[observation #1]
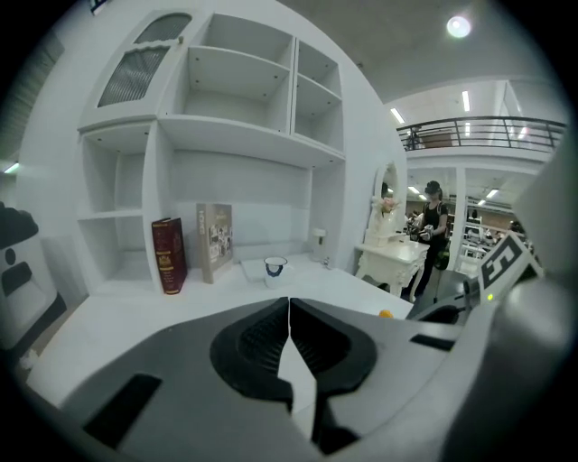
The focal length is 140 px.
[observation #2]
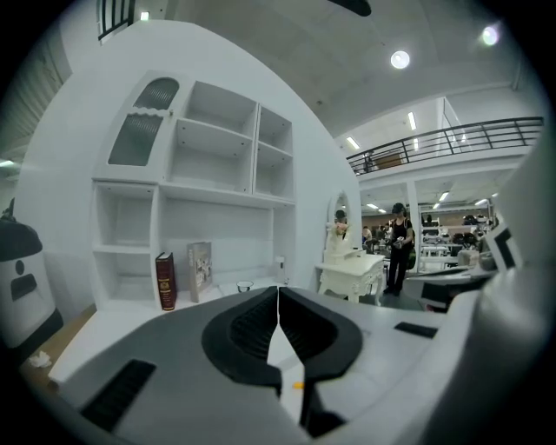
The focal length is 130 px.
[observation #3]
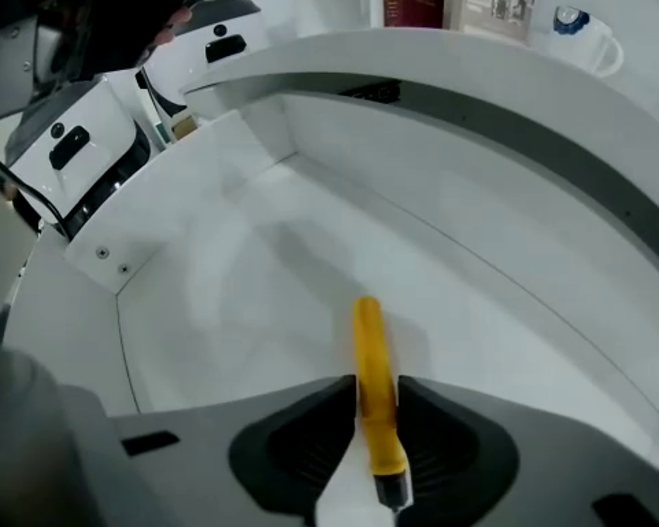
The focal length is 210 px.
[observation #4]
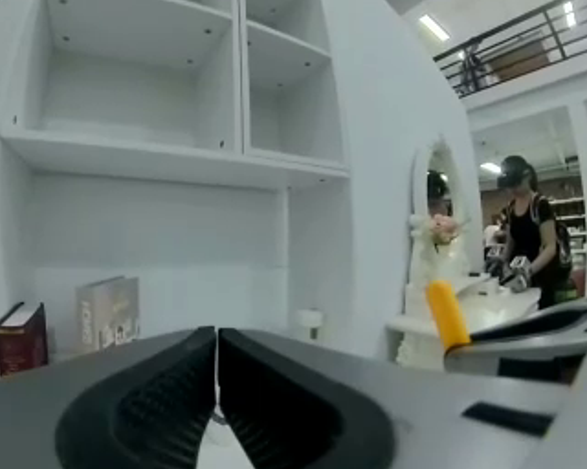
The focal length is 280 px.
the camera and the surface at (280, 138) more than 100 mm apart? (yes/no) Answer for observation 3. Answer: Yes.
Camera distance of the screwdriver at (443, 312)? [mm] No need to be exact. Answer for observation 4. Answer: Approximately 191 mm.
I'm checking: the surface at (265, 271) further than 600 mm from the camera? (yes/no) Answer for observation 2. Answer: Yes.
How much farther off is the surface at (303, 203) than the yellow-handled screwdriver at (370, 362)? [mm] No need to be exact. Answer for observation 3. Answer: Approximately 94 mm.
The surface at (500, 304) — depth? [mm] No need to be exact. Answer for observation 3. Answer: Approximately 112 mm.
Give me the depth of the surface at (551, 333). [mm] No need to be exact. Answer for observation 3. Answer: Approximately 89 mm.
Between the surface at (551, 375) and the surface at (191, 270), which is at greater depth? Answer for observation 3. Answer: The surface at (191, 270).
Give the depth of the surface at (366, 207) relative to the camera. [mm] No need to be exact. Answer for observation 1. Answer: Approximately 1115 mm.
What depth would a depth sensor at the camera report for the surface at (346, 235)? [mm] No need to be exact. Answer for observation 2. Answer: Approximately 1662 mm.
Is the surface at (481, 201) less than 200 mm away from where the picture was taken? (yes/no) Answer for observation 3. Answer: Yes.
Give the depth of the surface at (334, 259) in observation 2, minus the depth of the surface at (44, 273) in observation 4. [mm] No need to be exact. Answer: 802 mm.
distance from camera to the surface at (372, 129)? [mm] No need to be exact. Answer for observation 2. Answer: Approximately 3884 mm.
